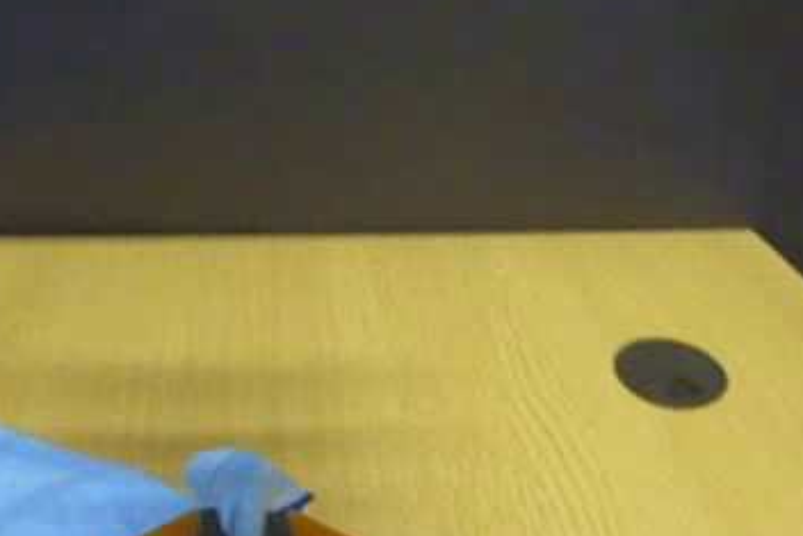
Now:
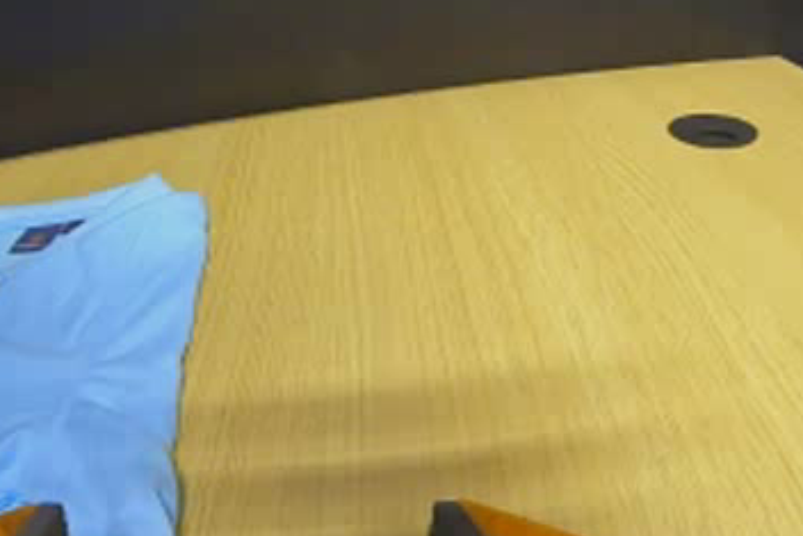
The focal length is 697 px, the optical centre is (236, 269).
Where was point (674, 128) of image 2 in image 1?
[621, 360]
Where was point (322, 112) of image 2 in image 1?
[146, 252]
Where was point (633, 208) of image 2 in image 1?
[565, 535]
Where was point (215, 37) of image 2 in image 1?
[15, 128]
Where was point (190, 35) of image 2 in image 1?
out of view
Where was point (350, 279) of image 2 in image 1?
out of view
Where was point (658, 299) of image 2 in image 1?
out of view
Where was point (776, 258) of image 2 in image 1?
out of view
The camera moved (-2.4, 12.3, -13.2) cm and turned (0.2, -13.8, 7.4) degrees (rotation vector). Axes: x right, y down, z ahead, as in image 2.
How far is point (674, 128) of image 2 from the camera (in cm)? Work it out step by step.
Match in image 1: (621, 360)
Lens distortion: too large to triangulate
Estimated depth ≈ 36.1 cm
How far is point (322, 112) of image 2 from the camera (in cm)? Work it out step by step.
Match in image 1: (146, 252)
Lens distortion: too large to triangulate
Estimated depth ≈ 49.9 cm
